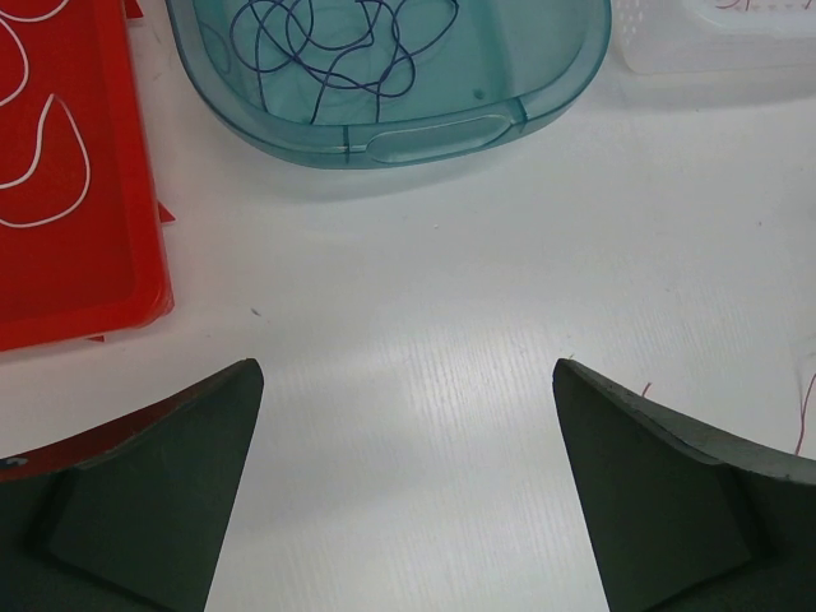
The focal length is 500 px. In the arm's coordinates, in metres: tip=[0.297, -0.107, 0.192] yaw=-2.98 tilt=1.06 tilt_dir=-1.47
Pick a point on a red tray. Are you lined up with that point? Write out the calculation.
Red tray: pixel (83, 274)
Spot straight below the gripper: (377, 387)
Error right in the image ≈ -0.185 m
Error up in the image ≈ 0.068 m
Image right, in the arm's axes = (cos(yaw), sin(yaw)) = (cos(-2.98), sin(-2.98)) = (-0.987, -0.161)
Image up, in the arm's axes = (-sin(yaw), cos(yaw)) = (0.161, -0.987)
Move = error right · image right + error up · image up = -0.185 · (-0.987, -0.161) + 0.068 · (0.161, -0.987) = (0.194, -0.037) m
Target = tip + move = (0.297, -0.107) + (0.194, -0.037) = (0.491, -0.144) m
Length of the move = √(0.194² + (-0.037)²) = 0.197 m
Lined up (within 0.02 m)? 0.197 ≥ 0.02, so no
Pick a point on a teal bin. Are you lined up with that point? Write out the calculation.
Teal bin: pixel (327, 83)
Spot straight below the gripper: (377, 387)
Error right in the image ≈ -0.040 m
Error up in the image ≈ 0.211 m
Image right, in the arm's axes = (cos(yaw), sin(yaw)) = (cos(-2.98), sin(-2.98)) = (-0.987, -0.161)
Image up, in the arm's axes = (-sin(yaw), cos(yaw)) = (0.161, -0.987)
Move = error right · image right + error up · image up = -0.040 · (-0.987, -0.161) + 0.211 · (0.161, -0.987) = (0.073, -0.202) m
Target = tip + move = (0.297, -0.107) + (0.073, -0.202) = (0.370, -0.309) m
Length of the move = √(0.073² + (-0.202)²) = 0.215 m
Lined up (within 0.02 m)? 0.215 ≥ 0.02, so no
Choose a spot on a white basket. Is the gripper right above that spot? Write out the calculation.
White basket: pixel (664, 35)
Spot straight below the gripper: (377, 387)
Error right in the image ≈ 0.179 m
Error up in the image ≈ 0.223 m
Image right, in the arm's axes = (cos(yaw), sin(yaw)) = (cos(-2.98), sin(-2.98)) = (-0.987, -0.161)
Image up, in the arm's axes = (-sin(yaw), cos(yaw)) = (0.161, -0.987)
Move = error right · image right + error up · image up = 0.179 · (-0.987, -0.161) + 0.223 · (0.161, -0.987) = (-0.141, -0.249) m
Target = tip + move = (0.297, -0.107) + (-0.141, -0.249) = (0.156, -0.356) m
Length of the move = √((-0.141)² + (-0.249)²) = 0.286 m
Lined up (within 0.02 m)? 0.286 ≥ 0.02, so no
